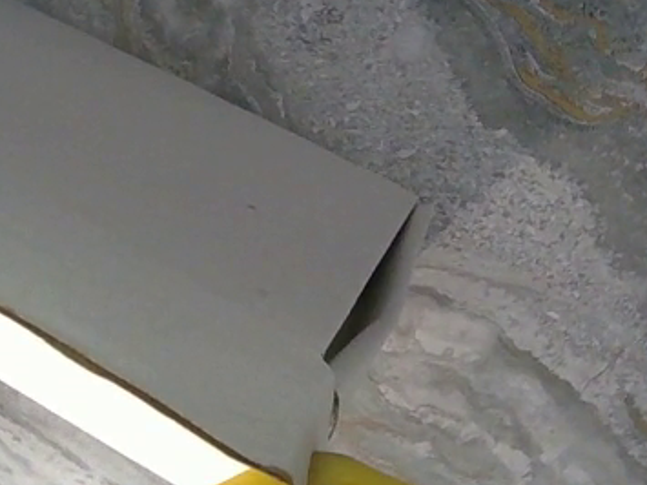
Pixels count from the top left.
Pixel (407,154) — depth in millimetres?
Looks like 226 millimetres.
What depth would a depth sensor at the camera report for pixel (389,374) in millimetres?
It's about 230 millimetres away.
Compute the norm of the vector from pixel (389,374) to pixel (534,6). (Unit: millimetres)
Somewhere around 123 millimetres.
Pixel (527,263) — depth in millimetres?
Pixel (527,263) sits about 223 millimetres away.
So how far away from us is pixel (534,6) in this picture in millimetres?
Approximately 219 millimetres.
I'm wondering how far pixel (225,0) is from pixel (66,10). (Unit: millimetres)
About 57 millimetres.
Please report the distance between the lens and pixel (225,0). (Unit: millimetres)
That's 232 millimetres.
